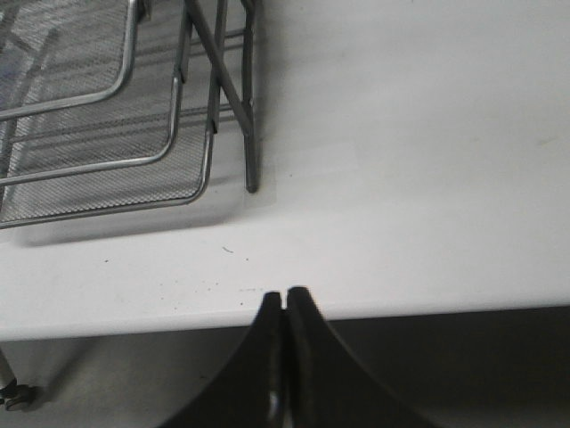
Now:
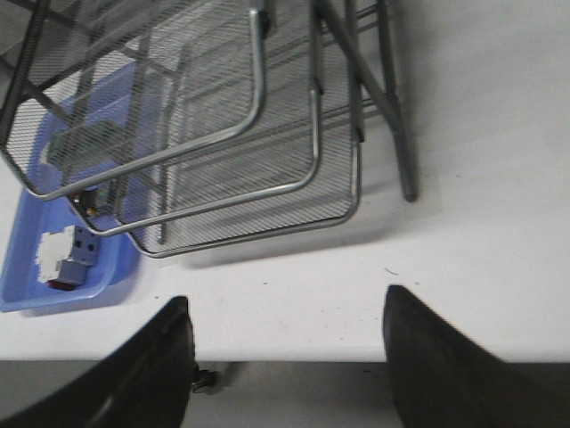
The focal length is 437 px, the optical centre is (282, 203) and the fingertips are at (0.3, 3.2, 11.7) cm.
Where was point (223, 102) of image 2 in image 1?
[88, 78]
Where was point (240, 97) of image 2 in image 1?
[106, 73]
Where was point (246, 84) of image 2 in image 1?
[114, 64]
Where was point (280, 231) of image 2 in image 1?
[129, 207]
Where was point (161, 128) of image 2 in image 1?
[15, 97]
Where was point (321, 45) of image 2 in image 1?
[189, 49]
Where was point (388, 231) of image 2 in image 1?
[230, 216]
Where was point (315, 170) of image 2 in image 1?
[170, 147]
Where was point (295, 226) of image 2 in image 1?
[144, 204]
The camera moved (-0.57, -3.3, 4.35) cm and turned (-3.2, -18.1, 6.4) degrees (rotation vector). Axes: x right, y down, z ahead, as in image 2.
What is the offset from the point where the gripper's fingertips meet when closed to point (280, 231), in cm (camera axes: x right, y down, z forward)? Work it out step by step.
Match in image 1: (129, 207)
Lens distortion: small
Without the rotation = (129, 207) rotated by (3.2, 18.1, -6.4) degrees = (273, 191)
Shift in y = 191 − 231 = -40 px
Pixels from centre = 191 − 203 = -12 px
Depth = (focal length × move down − pixels from centre × move ahead) / shift = (437 × (-3.3) − (-12) × 4.35) / (-40) = (-1442.1 − (-52.2)) / (-40) = -1389.9 / (-40) = 34.7 cm
Right of the camera = (x − centre x) × depth / focal length = (280 − 282) × 34.7 / 437 = -0.2 cm
Down from the camera = (y − centre y) × depth / focal length = (231 − 203) × 34.7 / 437 = 2.2 cm
From the fingertips = (right, down, depth) − fingertips = (-0.2, 2.2, 34.7) − (0.3, 3.2, 11.7) = (-0.5, -1.0, 23.0) cm
Between the fingers? no
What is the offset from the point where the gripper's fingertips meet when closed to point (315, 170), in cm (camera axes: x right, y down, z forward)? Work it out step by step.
Match in image 1: (170, 147)
Lens distortion: small
Without the rotation = (170, 147) rotated by (3.2, 18.1, -6.4) degrees = (303, 129)
Shift in y = 129 − 170 = -41 px
Pixels from centre = 129 − 203 = -74 px
Depth = (focal length × move down − pixels from centre × move ahead) / shift = (437 × (-3.3) − (-74) × 4.35) / (-41) = (-1442.1 − (-321.9)) / (-41) = -1120.2 / (-41) = 27.3 cm
Right of the camera = (x − centre x) × depth / focal length = (315 − 282) × 27.3 / 437 = 2.1 cm
Down from the camera = (y − centre y) × depth / focal length = (170 − 203) × 27.3 / 437 = -2.1 cm
From the fingertips = (right, down, depth) − fingertips = (2.1, -2.1, 27.3) − (0.3, 3.2, 11.7) = (1.8, -5.3, 15.6) cm
Between the fingers? no
